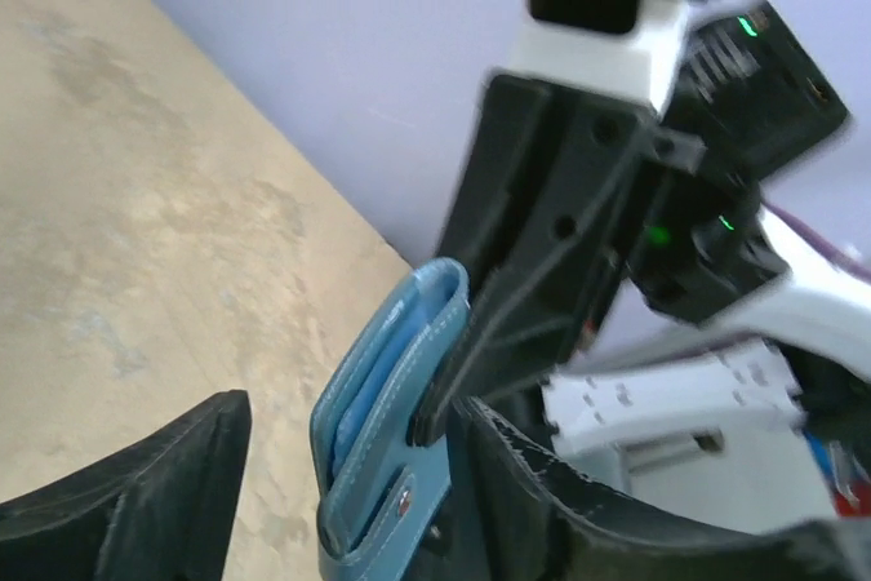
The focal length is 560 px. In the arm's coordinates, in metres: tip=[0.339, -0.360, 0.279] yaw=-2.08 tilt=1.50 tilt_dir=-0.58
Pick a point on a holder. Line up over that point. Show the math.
Holder: at (389, 413)
Spot straight below the gripper: (346, 405)
Offset right in the image ≈ 0.006 m
Offset up in the image ≈ -0.003 m
Image right, in the arm's axes = (cos(yaw), sin(yaw)) = (cos(-2.08), sin(-2.08)) = (-0.487, -0.873)
Image up, in the arm's axes = (-sin(yaw), cos(yaw)) = (0.873, -0.487)
Move = offset right × image right + offset up × image up = 0.006 × (-0.487, -0.873) + (-0.003) × (0.873, -0.487) = (-0.006, -0.004) m
New position = tip + move = (0.339, -0.360) + (-0.006, -0.004) = (0.333, -0.364) m
Length of the move = √((-0.006)² + (-0.004)²) = 0.007 m
Lined up before moving (within 0.02 m)? 0.007 < 0.02, so yes
